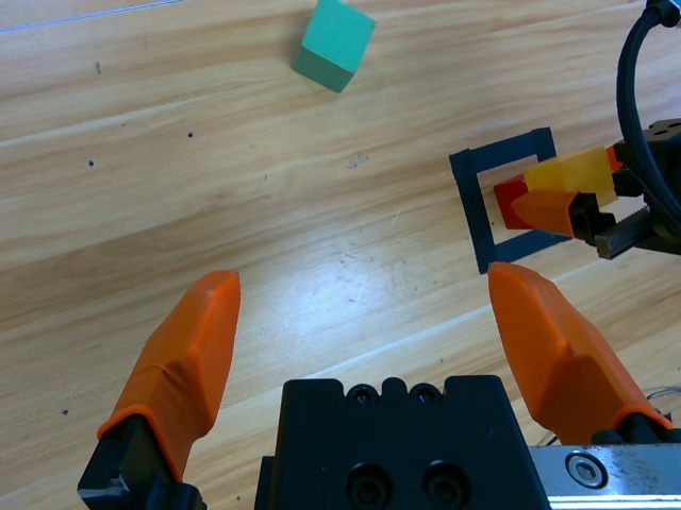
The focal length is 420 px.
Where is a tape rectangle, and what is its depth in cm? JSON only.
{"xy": [472, 211], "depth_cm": 34.8}
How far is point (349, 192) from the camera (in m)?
0.321
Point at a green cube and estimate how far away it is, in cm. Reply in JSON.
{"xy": [334, 44], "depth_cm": 27.2}
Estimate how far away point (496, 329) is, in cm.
35.9
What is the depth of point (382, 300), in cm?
33.2
